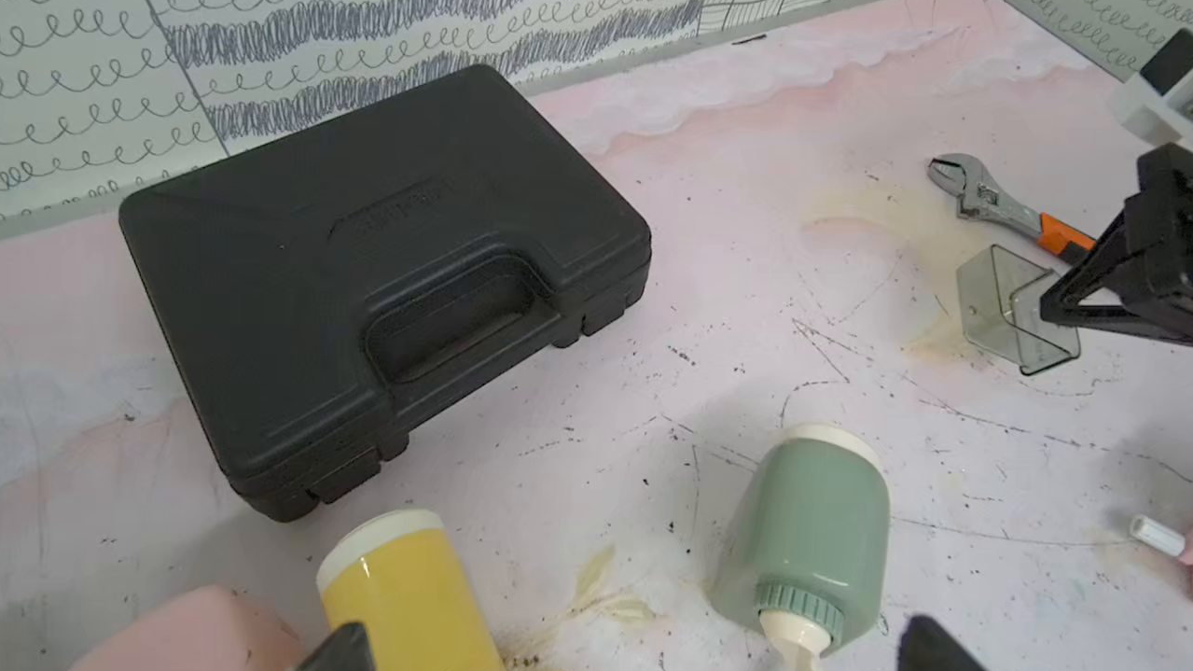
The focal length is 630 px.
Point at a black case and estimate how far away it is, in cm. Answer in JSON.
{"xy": [365, 263], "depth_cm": 31.8}
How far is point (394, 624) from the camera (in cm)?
21.1
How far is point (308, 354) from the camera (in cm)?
28.7
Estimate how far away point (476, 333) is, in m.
0.361
